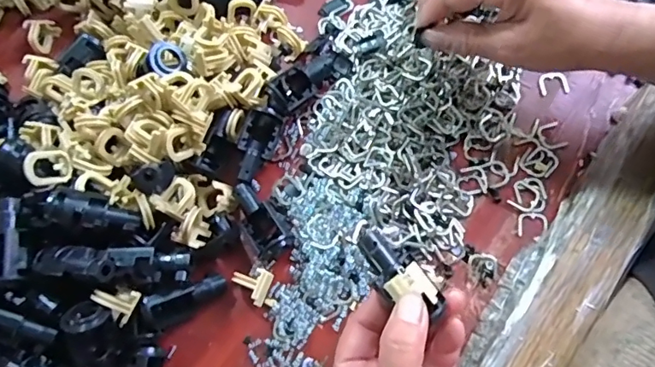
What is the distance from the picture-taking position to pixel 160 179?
0.308 meters

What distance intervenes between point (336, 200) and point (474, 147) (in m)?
0.104

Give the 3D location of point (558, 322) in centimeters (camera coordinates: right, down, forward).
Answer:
(13.6, 8.2, 29.6)

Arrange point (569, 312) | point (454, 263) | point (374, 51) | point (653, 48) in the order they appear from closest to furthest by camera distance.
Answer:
point (653, 48) → point (569, 312) → point (454, 263) → point (374, 51)

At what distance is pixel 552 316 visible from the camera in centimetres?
29.8

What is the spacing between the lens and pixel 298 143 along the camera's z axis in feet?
1.191

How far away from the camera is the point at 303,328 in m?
0.318

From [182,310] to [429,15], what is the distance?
240mm

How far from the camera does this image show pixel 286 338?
0.318 m

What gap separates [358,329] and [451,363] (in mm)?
50

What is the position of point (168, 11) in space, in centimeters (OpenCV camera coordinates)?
(-12.1, -13.0, 38.0)

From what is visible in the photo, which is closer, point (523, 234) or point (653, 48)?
point (653, 48)

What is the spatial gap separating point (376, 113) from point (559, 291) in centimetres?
16.3

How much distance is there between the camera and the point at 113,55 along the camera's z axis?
14.75 inches

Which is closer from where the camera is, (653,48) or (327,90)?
(653,48)

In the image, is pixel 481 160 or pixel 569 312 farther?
pixel 481 160

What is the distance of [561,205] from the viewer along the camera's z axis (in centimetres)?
32.8

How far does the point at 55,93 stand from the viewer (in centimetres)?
37.2

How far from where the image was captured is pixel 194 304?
32.4 centimetres

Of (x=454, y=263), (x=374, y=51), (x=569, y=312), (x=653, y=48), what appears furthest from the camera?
(x=374, y=51)

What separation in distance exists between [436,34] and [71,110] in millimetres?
248

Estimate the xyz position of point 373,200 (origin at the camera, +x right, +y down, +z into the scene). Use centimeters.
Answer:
(3.0, 1.2, 33.3)

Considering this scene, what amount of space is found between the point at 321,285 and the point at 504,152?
0.156m
